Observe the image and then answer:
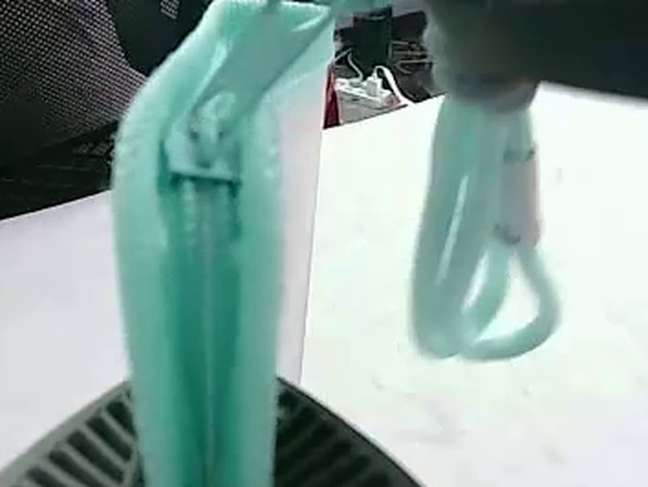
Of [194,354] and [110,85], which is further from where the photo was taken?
[110,85]

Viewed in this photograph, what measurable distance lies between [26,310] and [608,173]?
322 millimetres

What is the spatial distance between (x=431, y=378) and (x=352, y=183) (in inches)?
6.18

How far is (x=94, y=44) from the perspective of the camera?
669mm

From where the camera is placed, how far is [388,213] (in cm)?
45.7

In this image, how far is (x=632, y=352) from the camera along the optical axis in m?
0.36

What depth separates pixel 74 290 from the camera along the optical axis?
1.375ft

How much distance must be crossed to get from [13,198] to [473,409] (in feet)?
1.51

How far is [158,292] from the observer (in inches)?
3.71

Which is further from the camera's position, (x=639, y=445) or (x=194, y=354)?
(x=639, y=445)

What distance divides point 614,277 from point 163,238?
34.5 cm

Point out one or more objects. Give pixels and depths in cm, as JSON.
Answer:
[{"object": "pouch", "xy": [204, 387], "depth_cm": 9.8}]

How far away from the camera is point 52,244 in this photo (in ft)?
1.49

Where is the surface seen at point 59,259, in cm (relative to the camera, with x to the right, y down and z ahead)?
(-14.5, 0.9, 44.2)

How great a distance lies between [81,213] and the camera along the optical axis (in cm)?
47.6

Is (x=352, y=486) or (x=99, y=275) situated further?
(x=99, y=275)

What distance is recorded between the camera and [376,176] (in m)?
0.49

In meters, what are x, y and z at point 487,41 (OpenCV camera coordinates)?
(0.019, -0.024, 0.098)
